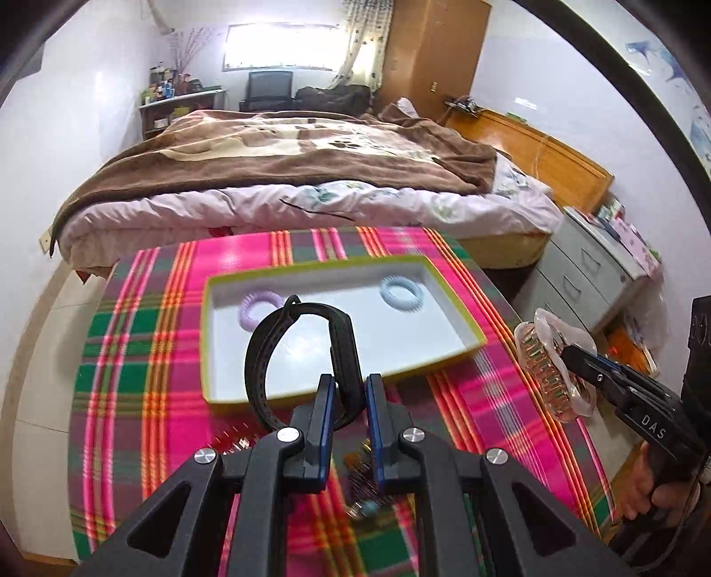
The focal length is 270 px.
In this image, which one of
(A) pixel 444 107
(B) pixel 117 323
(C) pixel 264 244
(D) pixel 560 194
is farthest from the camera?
(A) pixel 444 107

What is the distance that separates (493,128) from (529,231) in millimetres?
1124

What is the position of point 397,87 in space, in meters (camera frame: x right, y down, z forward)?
(0.383, -1.877, 1.704)

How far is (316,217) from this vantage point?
25.03 inches

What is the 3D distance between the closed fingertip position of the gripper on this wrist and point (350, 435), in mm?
115

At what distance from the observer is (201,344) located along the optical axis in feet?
0.71

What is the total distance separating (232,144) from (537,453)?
1157mm

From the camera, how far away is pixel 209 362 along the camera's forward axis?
0.22 meters

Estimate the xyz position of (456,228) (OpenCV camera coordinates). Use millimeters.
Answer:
(323, -254, 776)

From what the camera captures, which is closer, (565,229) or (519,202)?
(565,229)

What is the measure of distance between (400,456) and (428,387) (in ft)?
0.68

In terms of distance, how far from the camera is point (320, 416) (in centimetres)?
8.6

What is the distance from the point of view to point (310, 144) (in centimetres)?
94.0

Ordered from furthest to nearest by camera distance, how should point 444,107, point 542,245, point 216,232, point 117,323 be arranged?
point 444,107, point 542,245, point 216,232, point 117,323

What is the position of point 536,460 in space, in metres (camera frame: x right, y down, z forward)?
(0.199, 0.162, 0.212)

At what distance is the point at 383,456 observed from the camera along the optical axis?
0.228ft

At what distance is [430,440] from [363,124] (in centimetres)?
207.9

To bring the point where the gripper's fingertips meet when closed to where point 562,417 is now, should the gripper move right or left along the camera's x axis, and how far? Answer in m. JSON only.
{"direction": "right", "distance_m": 0.148}

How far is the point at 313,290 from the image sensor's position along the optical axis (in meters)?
0.32

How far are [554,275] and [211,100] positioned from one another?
272.7cm

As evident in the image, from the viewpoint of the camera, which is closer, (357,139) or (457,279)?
(457,279)

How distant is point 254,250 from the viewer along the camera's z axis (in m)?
0.36

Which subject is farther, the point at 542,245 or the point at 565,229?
the point at 542,245

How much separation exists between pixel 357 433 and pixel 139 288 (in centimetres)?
32.3

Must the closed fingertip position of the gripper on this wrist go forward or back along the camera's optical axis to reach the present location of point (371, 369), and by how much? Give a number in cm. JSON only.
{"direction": "forward", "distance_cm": 13.5}

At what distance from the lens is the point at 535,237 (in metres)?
0.89

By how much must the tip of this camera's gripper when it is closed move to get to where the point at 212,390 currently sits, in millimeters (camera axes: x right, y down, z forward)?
(-120, 34, 75)
